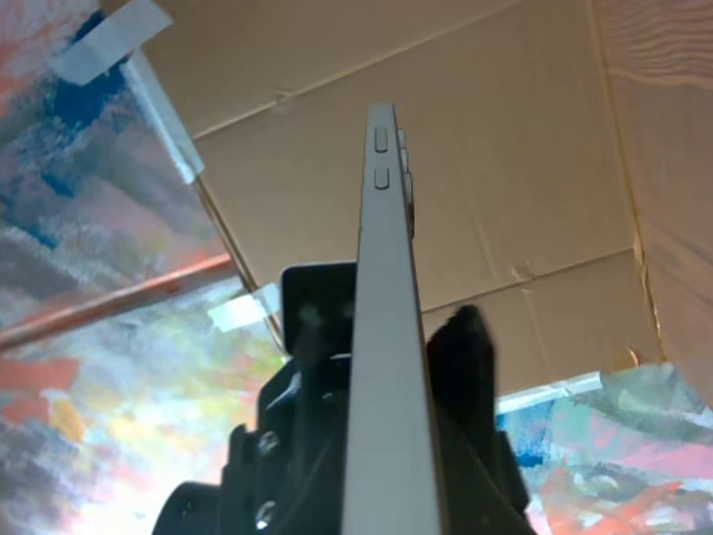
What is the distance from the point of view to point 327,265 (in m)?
0.209

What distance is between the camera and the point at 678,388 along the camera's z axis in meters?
0.791

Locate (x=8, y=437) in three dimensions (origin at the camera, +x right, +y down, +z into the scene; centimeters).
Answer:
(-69.7, 34.1, 99.3)

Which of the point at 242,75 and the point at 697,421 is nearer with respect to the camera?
the point at 242,75

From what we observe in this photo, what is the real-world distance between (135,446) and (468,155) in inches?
33.12

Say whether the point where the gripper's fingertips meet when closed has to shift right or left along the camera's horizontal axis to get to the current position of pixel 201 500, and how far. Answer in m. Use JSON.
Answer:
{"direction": "left", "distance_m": 0.077}

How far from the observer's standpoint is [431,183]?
696 mm

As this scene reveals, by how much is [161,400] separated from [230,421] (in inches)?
5.34

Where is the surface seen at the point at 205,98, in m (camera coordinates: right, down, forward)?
(-0.210, -0.237, 0.683)

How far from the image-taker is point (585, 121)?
24.97 inches

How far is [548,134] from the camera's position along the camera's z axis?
2.125 ft

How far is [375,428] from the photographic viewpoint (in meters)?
0.066

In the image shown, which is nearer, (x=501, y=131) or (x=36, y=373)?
(x=501, y=131)

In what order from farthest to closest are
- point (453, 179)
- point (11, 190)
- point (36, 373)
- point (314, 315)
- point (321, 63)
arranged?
point (36, 373)
point (11, 190)
point (453, 179)
point (321, 63)
point (314, 315)

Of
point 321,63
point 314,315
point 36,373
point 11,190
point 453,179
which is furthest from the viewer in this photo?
point 36,373

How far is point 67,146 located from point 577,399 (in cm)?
92.1

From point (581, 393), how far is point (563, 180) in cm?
38.5

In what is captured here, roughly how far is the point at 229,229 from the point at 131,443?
0.521 meters

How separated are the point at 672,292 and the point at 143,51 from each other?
0.791 m

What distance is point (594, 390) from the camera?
811 mm

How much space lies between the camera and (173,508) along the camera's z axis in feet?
0.743

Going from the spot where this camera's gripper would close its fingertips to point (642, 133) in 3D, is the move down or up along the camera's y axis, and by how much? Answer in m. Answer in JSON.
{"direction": "up", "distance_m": 0.195}

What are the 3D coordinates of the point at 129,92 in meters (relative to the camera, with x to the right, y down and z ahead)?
(-0.320, -0.248, 0.694)

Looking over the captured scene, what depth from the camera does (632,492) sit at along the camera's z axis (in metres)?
0.890

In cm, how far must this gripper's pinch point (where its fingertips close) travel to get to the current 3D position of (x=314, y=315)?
11.2

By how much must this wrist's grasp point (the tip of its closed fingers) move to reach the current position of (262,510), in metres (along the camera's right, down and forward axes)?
(-0.034, 0.043, 0.060)

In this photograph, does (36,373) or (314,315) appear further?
(36,373)
